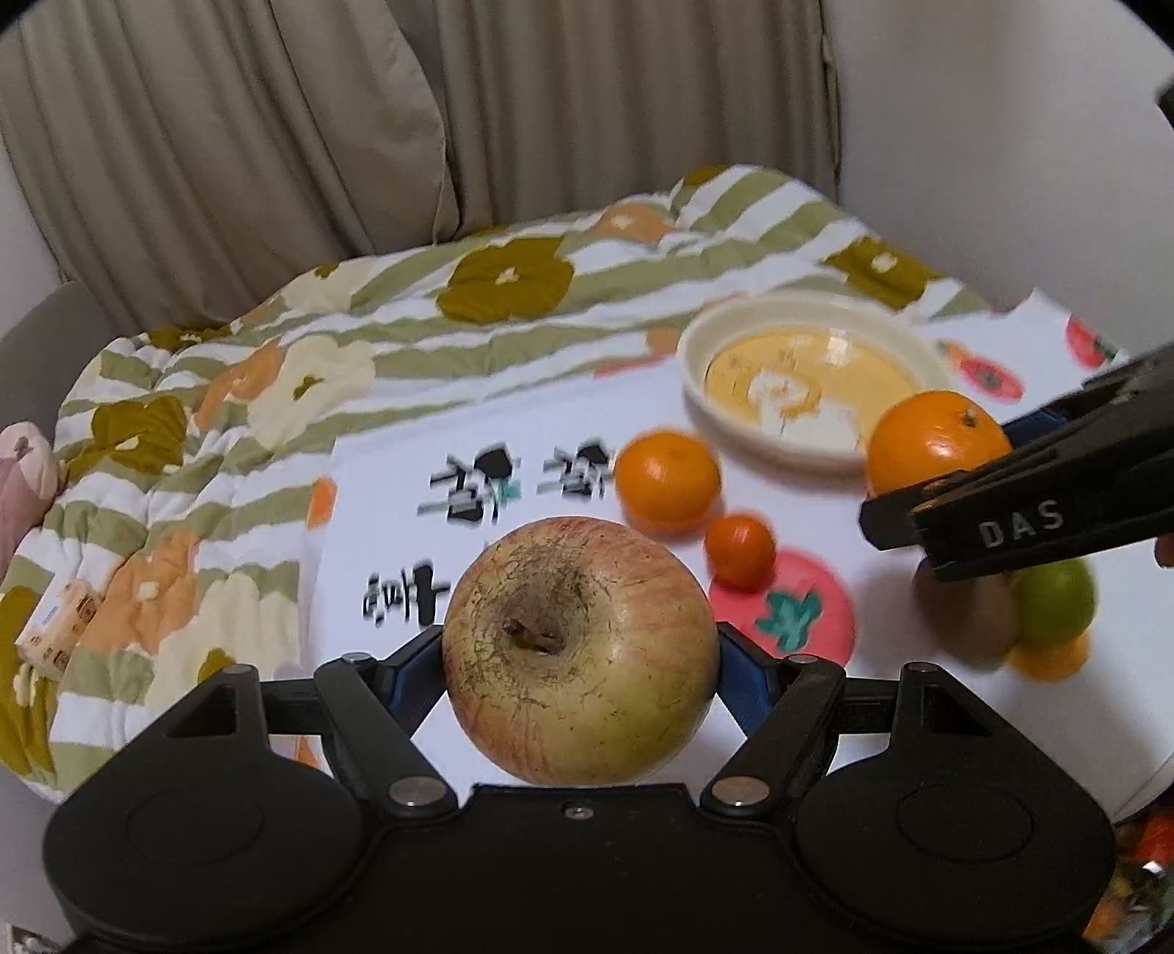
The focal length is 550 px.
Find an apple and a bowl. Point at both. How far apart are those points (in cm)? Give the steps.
Apple: at (580, 650), depth ≈ 11.4 cm
Bowl: at (808, 375), depth ≈ 37.1 cm
Offset in the image plane ≈ 21.3 cm
Depth offset = 37.1 - 11.4 = 25.7 cm
Total distance = sqrt(offset in the image plane^2 + depth offset^2) = sqrt(21.3^2 + 25.7^2) = 33.4 cm
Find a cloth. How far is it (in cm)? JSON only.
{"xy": [412, 529], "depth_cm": 33.7}
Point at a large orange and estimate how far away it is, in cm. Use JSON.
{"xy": [936, 441], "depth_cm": 15.3}
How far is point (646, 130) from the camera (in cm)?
113.0
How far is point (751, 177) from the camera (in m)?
0.98
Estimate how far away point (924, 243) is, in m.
0.99
